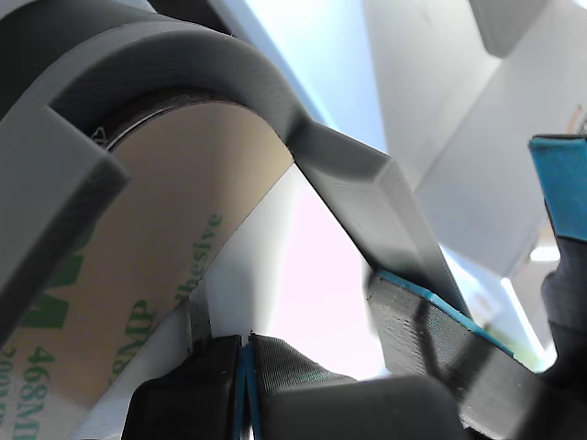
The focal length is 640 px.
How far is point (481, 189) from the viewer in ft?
1.081

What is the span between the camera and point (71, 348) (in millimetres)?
98

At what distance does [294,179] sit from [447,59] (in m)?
0.224

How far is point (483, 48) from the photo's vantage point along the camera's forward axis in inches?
13.14

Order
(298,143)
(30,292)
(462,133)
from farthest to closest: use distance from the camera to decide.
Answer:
1. (462,133)
2. (298,143)
3. (30,292)

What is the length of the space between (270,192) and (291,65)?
141mm

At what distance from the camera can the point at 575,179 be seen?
0.150 metres

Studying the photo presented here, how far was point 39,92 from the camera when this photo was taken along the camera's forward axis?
0.087 meters

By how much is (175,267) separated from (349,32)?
18.2 centimetres

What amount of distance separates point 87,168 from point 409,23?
0.794 ft

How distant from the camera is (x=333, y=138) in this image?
0.118 metres

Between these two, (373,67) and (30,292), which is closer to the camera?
(30,292)

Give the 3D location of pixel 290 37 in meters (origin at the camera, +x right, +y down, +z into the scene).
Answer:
(-0.005, -0.078, 0.238)

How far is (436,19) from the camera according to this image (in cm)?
29.4

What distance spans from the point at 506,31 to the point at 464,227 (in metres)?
0.126

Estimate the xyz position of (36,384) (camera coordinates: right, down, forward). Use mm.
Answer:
(-45, 25, 95)

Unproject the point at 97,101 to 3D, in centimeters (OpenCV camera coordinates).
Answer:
(-3.2, -2.0, 9.0)

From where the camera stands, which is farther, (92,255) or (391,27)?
(391,27)

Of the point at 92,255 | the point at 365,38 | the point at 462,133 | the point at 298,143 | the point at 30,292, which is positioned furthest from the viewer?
the point at 462,133

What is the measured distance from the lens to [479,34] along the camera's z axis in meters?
0.325

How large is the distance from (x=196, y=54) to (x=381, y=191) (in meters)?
0.041

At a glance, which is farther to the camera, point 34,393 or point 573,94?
point 573,94

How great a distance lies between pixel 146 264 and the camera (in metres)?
0.102
